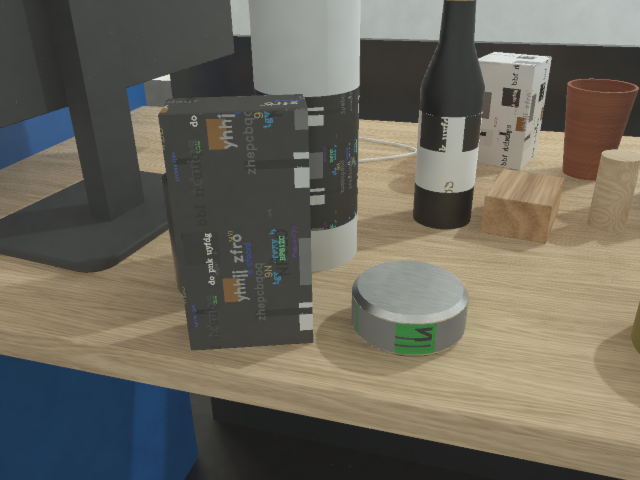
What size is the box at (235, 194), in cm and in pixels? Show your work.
True size ≈ 17.5 cm
Endpoints: (232, 96), (241, 346)
Size in the image = sqrt((241 - 232)^2 + (346 - 96)^2) = 250 px
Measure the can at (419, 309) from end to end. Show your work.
True size ≈ 8.1 cm
Endpoints: (352, 309), (467, 309)
Size in the image = 467 - 352 = 115 px
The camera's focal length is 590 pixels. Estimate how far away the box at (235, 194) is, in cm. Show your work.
Distance from the camera = focal length * true size / size in the image = 590 * 17.5 / 250 = 41.3 cm
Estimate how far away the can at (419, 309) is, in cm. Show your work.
Distance from the camera = focal length * true size / size in the image = 590 * 8.1 / 115 = 41.6 cm
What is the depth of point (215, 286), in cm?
40.2
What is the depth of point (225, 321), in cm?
41.5
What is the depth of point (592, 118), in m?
0.675
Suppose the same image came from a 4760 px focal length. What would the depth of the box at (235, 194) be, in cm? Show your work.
Distance from the camera = focal length * true size / size in the image = 4760 * 17.5 / 250 = 333.2 cm
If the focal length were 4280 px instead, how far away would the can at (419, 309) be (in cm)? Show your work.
Distance from the camera = focal length * true size / size in the image = 4280 * 8.1 / 115 = 301.5 cm
